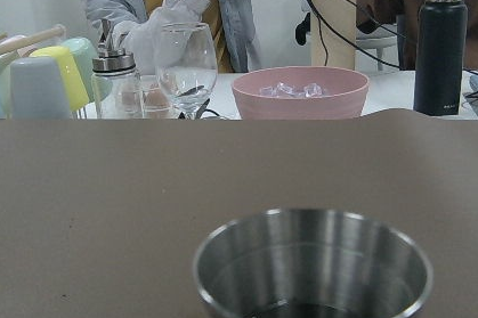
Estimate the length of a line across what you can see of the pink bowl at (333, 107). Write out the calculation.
Physical size ≈ 17.8 cm
Edge pixels: (233, 92), (366, 92)
Size in the image = 366 − 233 = 133 px
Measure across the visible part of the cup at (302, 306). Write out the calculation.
Physical size ≈ 3.9 cm
Edge pixels: (204, 306), (421, 306)
Size in the image = 421 − 204 = 217 px
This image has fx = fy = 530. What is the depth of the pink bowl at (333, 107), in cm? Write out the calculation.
Distance = focal length × physical size / size in the image = 530 × 17.8 / 133 = 70.9 cm
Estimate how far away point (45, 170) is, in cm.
46.8
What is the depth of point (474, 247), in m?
0.32
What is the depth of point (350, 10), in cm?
109.3
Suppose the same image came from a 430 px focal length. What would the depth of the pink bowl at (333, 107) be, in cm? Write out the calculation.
Distance = focal length × physical size / size in the image = 430 × 17.8 / 133 = 57.5 cm
